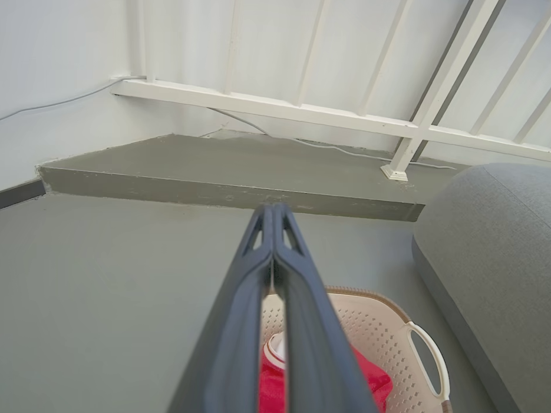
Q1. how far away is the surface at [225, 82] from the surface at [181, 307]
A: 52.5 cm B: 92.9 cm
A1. A

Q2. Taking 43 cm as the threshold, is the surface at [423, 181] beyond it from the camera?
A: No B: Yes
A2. B

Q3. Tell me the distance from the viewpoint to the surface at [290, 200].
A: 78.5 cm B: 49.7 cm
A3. A

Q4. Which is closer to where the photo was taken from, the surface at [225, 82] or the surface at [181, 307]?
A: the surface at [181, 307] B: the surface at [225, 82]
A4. A

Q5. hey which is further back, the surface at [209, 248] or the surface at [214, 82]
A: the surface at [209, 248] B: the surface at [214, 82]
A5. B

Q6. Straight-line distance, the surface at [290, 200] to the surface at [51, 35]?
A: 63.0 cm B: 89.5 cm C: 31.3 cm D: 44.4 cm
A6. A

